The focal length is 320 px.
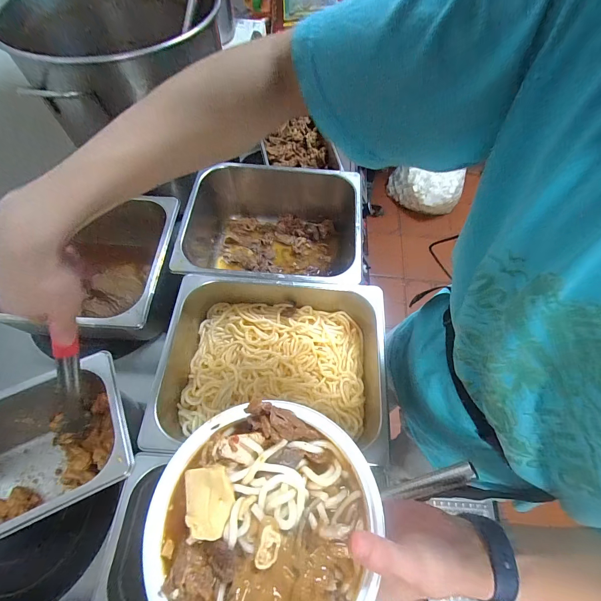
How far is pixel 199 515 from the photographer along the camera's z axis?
0.764 ft

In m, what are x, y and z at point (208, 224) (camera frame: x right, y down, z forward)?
(-0.210, -0.173, 0.730)

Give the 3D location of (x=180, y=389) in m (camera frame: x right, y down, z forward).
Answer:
(-0.189, 0.140, 0.503)

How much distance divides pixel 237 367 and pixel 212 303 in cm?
12.5

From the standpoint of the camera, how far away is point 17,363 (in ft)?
2.141

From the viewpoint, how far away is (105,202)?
25.9 centimetres

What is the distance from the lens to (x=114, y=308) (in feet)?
2.001

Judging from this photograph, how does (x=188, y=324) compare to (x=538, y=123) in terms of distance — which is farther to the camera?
(x=188, y=324)

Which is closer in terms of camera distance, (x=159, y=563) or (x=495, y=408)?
(x=159, y=563)

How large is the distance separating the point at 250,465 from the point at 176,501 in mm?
62

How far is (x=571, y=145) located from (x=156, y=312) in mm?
625

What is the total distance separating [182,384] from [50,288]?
0.288 meters

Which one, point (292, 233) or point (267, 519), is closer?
point (267, 519)

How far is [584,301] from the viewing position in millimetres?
208

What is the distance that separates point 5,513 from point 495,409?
2.237 feet

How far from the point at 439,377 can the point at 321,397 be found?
17.4 cm

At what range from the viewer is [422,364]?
1.461ft

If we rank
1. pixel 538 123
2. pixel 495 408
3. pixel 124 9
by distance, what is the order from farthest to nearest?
pixel 124 9 → pixel 495 408 → pixel 538 123

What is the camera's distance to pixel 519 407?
283mm

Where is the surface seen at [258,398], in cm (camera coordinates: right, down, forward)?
(-6.5, 15.3, 49.6)

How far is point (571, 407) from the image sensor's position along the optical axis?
240 millimetres

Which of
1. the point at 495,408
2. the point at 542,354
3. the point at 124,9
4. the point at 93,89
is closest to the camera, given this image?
the point at 542,354

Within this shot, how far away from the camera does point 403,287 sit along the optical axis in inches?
66.99
